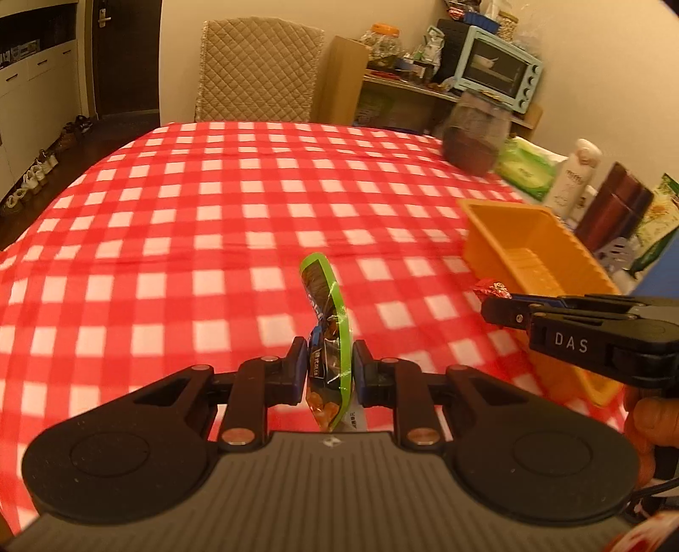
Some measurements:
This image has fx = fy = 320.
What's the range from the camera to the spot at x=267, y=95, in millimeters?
1003 millimeters
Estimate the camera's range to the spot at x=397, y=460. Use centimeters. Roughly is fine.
5 centimeters
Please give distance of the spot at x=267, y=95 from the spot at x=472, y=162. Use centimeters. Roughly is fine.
79 centimeters
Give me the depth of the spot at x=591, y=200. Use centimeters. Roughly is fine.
50 centimeters
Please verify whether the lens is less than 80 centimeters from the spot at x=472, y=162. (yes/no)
Yes
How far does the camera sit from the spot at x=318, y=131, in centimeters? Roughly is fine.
57 centimeters
